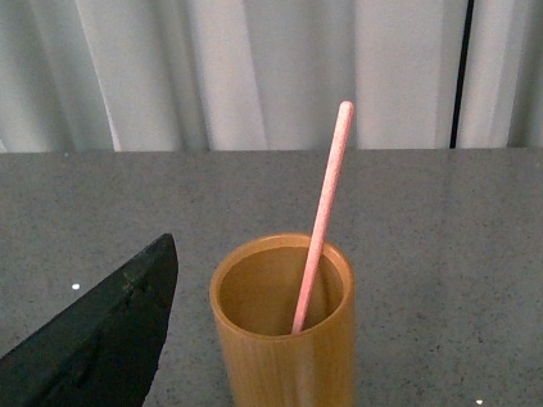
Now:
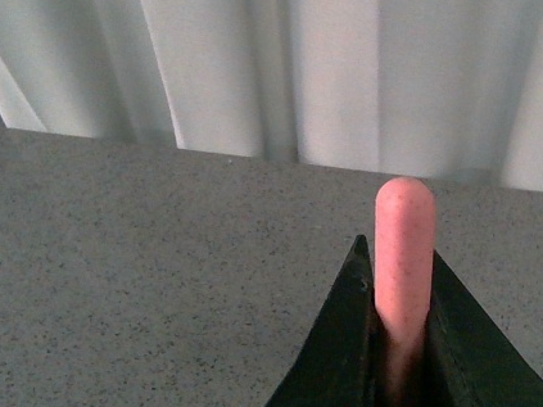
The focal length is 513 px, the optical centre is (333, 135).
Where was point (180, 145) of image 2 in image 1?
[116, 149]
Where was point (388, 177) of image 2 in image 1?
[273, 154]
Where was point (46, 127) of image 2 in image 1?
[6, 147]
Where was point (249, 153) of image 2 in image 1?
[171, 147]
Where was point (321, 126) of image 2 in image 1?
[222, 119]
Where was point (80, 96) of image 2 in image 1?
[35, 119]
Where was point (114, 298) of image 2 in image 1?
[78, 240]
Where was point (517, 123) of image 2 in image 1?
[356, 100]
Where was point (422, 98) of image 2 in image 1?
[288, 87]
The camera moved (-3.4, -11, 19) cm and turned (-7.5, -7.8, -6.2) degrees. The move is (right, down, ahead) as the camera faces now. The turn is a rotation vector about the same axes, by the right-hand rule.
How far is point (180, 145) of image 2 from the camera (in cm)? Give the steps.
In image 1: (116, 149)
Lens distortion: small
Without the rotation = (116, 149) rotated by (7.5, 7.8, 6.2) degrees = (196, 64)
Shift in y = 64 - 145 = -81 px
Pixels from centre = 64 - 135 = -71 px
Depth = (focal length · move down - pixels from centre · move ahead) / shift = (513 · (-11) - (-71) · 19) / (-81) = (-5643 - (-1349)) / (-81) = -4294 / (-81) = 53.0 cm
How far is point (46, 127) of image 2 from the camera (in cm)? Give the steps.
In image 1: (6, 147)
Lens distortion: small
Without the rotation = (6, 147) rotated by (7.5, 7.8, 6.2) degrees = (98, 52)
Shift in y = 52 - 127 = -75 px
Pixels from centre = 52 - 135 = -83 px
Depth = (focal length · move down - pixels from centre · move ahead) / shift = (513 · (-11) - (-83) · 19) / (-75) = (-5643 - (-1577)) / (-75) = -4066 / (-75) = 54.2 cm
